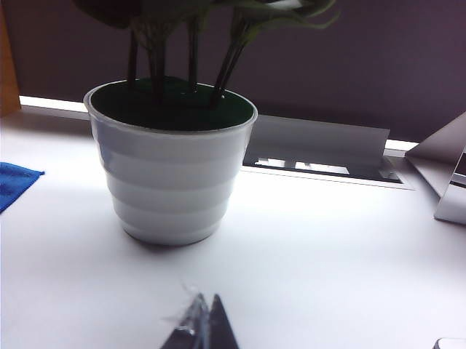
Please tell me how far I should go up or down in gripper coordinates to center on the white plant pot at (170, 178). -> Down 6.2 centimetres
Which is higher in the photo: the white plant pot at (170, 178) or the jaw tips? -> The white plant pot at (170, 178)
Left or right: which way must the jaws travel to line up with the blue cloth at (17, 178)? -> Left
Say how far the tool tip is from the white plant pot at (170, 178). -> 20.2 centimetres
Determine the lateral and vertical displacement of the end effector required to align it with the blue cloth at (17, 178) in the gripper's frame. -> Left 27.2 centimetres, then down 12.6 centimetres
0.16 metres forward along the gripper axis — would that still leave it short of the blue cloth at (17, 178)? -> Yep
